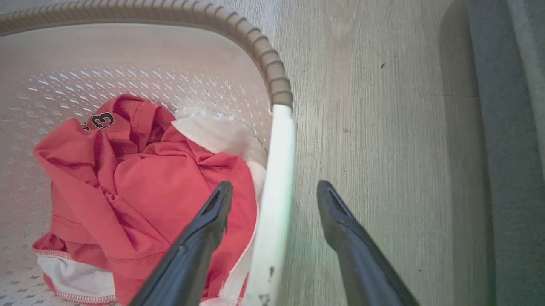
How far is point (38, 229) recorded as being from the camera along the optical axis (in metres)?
0.211

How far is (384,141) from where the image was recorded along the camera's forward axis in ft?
0.745

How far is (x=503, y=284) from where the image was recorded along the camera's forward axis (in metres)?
0.157

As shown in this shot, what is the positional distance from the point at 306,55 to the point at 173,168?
210 mm

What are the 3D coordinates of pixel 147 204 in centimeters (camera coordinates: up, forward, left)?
(-4.4, 17.3, 10.3)

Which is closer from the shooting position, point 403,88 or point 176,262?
point 176,262

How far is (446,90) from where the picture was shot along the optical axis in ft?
0.752

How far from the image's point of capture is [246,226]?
6.34 inches

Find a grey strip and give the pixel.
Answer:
(502, 128)

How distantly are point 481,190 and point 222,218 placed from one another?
25.2cm

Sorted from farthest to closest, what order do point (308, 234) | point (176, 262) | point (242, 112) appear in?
point (308, 234) → point (242, 112) → point (176, 262)

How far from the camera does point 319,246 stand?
212 millimetres

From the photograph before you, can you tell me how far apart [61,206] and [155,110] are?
0.123m

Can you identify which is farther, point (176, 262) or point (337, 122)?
point (337, 122)

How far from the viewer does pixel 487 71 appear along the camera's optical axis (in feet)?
0.540

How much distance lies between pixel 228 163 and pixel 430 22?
0.985 ft

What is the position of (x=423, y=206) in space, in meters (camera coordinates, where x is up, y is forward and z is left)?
(-0.054, 0.205, -0.150)

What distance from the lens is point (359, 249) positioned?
6.8 cm
